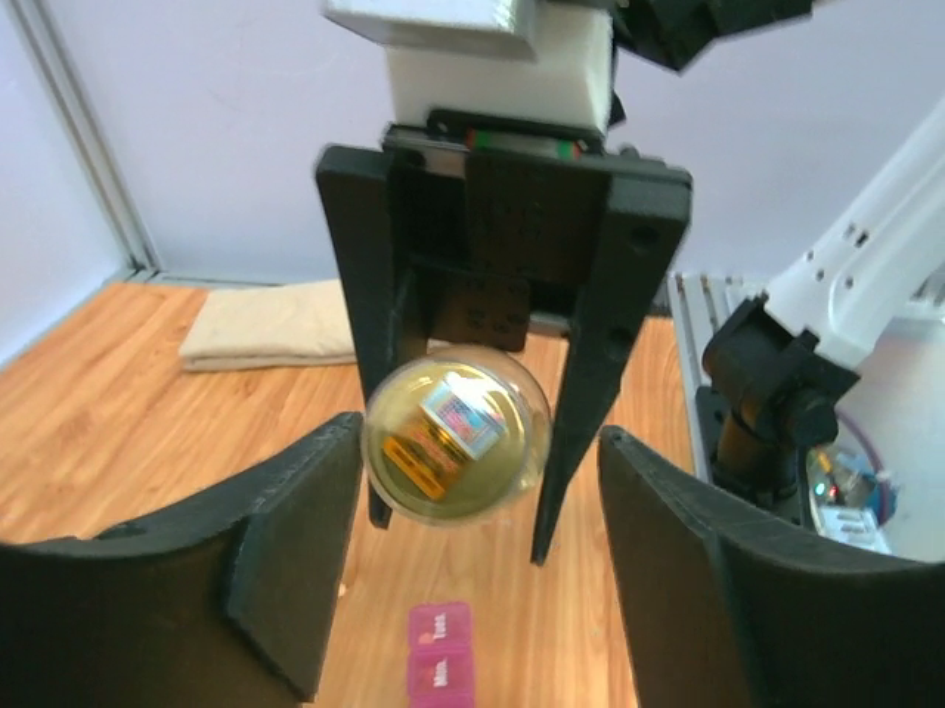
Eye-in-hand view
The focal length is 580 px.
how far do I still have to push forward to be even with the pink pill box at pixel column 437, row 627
1.9 centimetres

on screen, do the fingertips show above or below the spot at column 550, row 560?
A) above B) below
A

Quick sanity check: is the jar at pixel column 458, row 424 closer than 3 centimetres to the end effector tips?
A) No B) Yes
B

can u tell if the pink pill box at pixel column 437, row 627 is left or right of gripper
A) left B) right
A

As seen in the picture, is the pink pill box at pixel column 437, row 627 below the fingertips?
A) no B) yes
B

